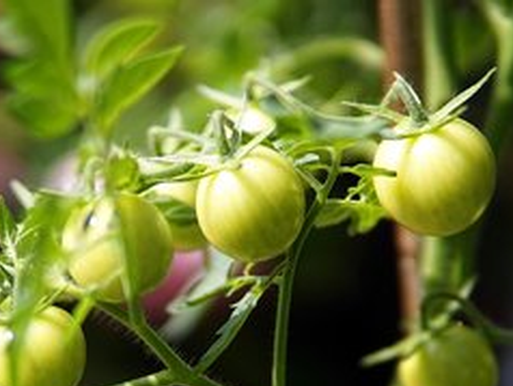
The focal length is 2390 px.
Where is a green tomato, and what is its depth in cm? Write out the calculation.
Location: (436, 177)
Opposite edges: (380, 199), (494, 158)
Size in pixels = sqrt((494 - 380)**2 + (199 - 158)**2) = 121 px
Physical size ~ 2.4 cm
Distance = focal length * physical size / size in pixels = 2390 * 2.4 / 121 = 47.4 cm
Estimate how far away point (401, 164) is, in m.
0.467
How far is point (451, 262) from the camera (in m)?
0.568
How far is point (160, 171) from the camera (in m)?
0.463
